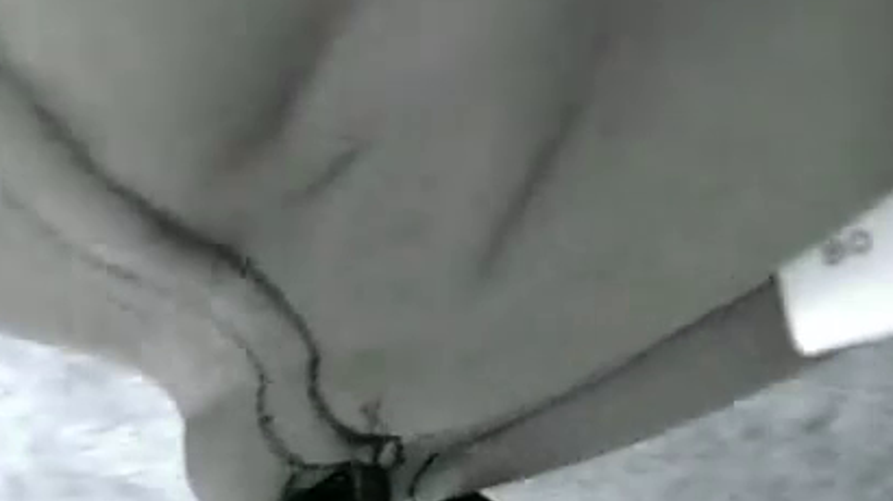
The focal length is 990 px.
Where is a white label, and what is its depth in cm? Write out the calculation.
Pixel: (870, 269)
Edges: (854, 224), (884, 335)
Size in the image = √((884 − 854)² + (335 − 224)²) = 115 px
Actual size ≈ 1.2 cm
Depth = focal length × actual size / size in the image = 990 × 1.2 / 115 = 10.3 cm
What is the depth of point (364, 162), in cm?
10.4
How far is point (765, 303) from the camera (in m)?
0.108
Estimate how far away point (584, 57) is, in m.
0.100
